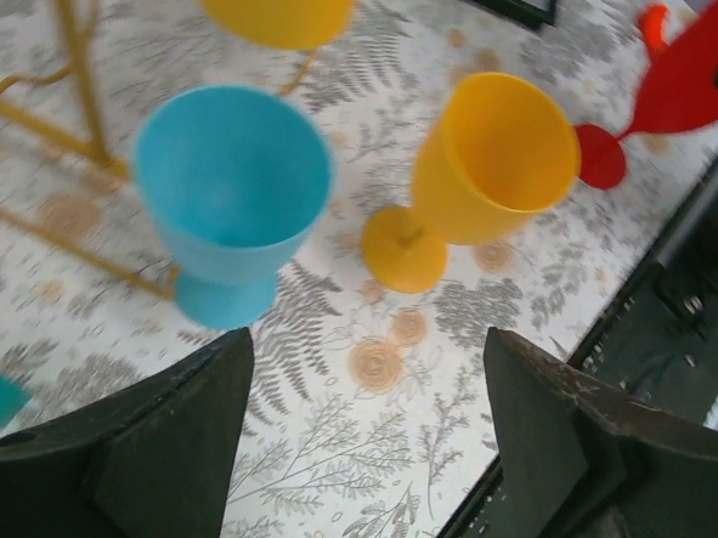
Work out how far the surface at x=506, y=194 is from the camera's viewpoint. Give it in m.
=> Somewhere near 0.331 metres.
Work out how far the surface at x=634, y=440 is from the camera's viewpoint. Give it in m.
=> Somewhere near 0.067 metres.
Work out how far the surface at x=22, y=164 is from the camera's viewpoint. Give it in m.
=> Somewhere near 0.367 metres.
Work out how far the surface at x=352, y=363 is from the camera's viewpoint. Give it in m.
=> Somewhere near 0.383 metres.
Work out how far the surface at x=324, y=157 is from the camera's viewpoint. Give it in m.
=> Somewhere near 0.242 metres.
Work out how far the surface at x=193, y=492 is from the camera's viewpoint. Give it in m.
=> Somewhere near 0.101 metres.
